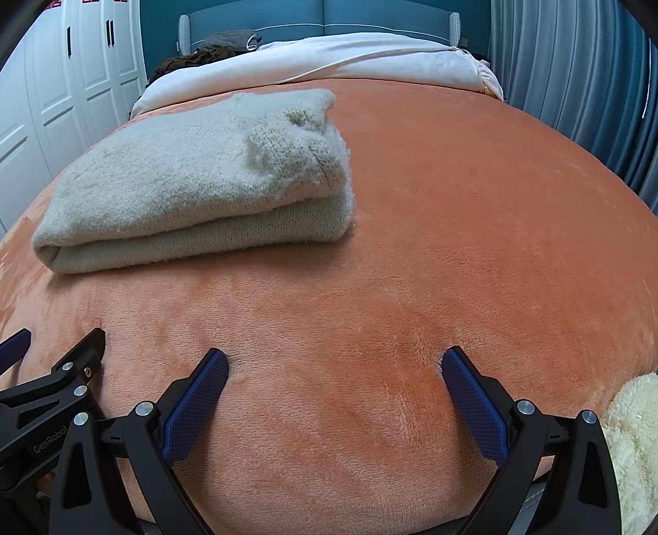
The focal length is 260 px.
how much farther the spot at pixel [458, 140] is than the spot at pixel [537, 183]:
3.1 inches
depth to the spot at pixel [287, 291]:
5.1 inches
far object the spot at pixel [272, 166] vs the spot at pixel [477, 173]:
the spot at pixel [477, 173]
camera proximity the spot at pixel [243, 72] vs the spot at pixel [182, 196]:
the spot at pixel [182, 196]
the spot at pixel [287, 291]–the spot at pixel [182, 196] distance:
3.0 inches
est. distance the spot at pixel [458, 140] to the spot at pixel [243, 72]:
32.5 inches
